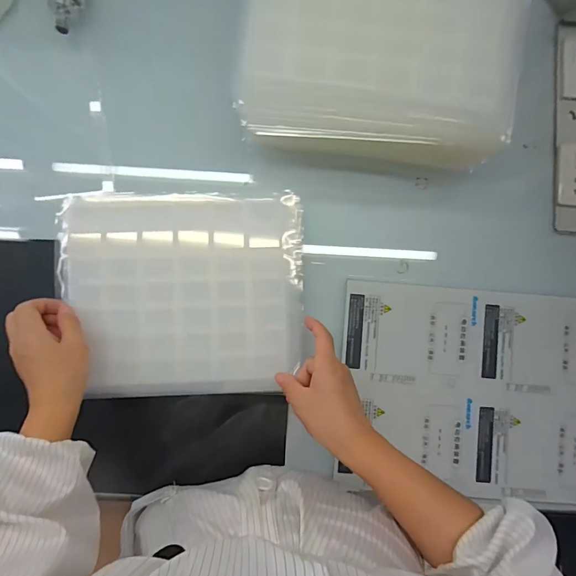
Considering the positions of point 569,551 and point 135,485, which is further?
point 569,551

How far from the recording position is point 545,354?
1.623 ft

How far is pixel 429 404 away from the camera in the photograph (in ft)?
1.591

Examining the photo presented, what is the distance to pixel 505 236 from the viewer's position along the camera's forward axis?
549mm

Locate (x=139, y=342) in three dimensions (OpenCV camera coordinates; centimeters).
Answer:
(-17.3, 6.3, 42.9)

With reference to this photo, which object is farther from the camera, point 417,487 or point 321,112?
point 321,112

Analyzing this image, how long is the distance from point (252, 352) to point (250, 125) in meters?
0.255

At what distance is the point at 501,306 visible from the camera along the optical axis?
496 mm

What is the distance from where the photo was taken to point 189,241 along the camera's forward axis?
44.3 centimetres

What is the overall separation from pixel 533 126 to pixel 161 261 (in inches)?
21.41

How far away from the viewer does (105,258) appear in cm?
43.7

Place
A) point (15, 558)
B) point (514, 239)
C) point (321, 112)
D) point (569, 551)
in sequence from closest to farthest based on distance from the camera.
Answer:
point (15, 558), point (321, 112), point (514, 239), point (569, 551)

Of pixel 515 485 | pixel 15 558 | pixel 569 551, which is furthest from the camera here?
pixel 569 551

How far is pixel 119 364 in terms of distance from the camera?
0.423 meters

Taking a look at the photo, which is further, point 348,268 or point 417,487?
point 348,268

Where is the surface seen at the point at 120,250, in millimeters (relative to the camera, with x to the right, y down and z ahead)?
(-199, -45, 440)

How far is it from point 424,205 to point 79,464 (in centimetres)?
56.1

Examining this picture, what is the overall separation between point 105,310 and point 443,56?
458 millimetres

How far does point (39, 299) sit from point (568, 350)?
26.15 inches

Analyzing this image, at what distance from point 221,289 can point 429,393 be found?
301mm

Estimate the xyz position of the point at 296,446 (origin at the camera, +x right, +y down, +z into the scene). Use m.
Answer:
(0.011, 0.209, 0.487)

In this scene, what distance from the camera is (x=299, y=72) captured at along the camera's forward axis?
382 mm

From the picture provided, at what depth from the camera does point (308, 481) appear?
0.387 m
